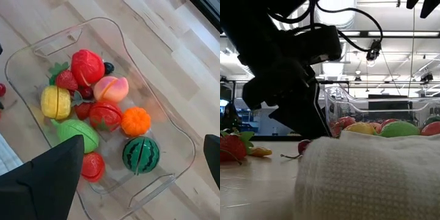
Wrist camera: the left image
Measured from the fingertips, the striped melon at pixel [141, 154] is 20.2 cm away.
